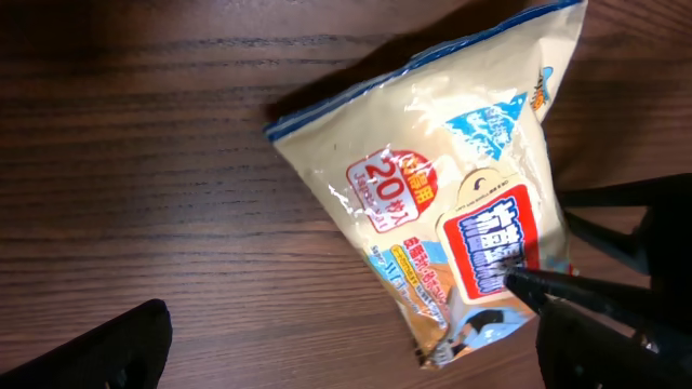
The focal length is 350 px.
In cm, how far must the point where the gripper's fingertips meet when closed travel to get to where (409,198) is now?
7.0

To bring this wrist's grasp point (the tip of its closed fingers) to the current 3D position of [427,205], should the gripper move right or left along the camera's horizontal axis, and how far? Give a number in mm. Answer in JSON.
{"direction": "right", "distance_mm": 37}

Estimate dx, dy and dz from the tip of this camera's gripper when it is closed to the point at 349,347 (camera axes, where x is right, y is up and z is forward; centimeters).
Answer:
(0.3, -7.1, 14.6)

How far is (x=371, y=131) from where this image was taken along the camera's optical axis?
0.435 feet

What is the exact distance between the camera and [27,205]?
12.6 cm

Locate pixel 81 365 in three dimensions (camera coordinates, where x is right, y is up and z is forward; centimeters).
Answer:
(-5.0, -3.2, 6.6)

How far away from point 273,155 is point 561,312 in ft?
0.382

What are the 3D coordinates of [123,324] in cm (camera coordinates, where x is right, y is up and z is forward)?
(-5.0, -2.9, 7.8)

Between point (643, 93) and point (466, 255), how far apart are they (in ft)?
0.540

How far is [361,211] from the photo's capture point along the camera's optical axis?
149 millimetres

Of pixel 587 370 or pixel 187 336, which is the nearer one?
pixel 587 370

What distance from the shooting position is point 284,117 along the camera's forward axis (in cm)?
14.0

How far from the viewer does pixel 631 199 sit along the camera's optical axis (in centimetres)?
19.8

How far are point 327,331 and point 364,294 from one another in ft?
0.114

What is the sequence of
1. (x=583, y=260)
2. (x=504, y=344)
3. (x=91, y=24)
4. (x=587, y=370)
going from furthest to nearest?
1. (x=504, y=344)
2. (x=583, y=260)
3. (x=91, y=24)
4. (x=587, y=370)

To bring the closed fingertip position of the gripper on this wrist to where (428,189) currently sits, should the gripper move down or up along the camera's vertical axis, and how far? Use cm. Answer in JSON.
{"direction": "up", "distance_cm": 3.6}

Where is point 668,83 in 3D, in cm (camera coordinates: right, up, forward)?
(20.7, 7.2, 22.3)

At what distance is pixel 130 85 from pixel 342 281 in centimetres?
14.2

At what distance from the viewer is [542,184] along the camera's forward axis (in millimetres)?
163

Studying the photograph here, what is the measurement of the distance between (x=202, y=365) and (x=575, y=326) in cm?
19.4

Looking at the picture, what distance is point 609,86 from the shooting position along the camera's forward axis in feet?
0.672

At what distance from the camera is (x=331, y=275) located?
0.200 metres

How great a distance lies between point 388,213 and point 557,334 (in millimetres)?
83

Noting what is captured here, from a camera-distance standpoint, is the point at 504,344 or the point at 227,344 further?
the point at 504,344

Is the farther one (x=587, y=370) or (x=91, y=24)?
(x=91, y=24)

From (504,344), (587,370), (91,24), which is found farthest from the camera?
(504,344)

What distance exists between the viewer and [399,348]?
0.869 ft
